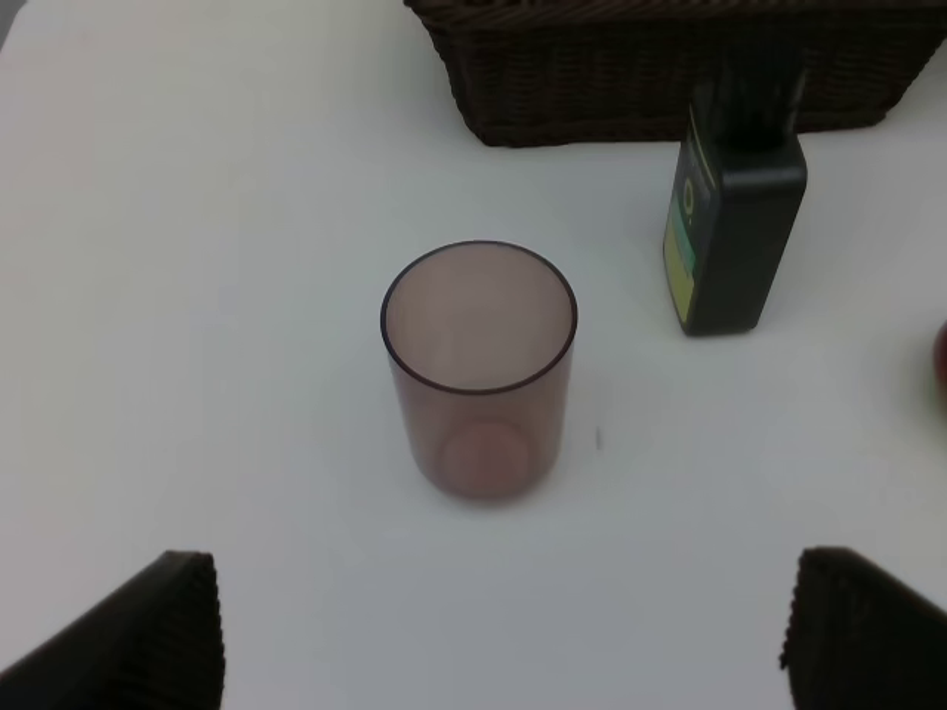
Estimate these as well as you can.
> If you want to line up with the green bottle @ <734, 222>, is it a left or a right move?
right
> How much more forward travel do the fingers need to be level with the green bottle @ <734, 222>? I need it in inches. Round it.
10 in
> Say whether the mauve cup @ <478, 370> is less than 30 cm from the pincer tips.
yep
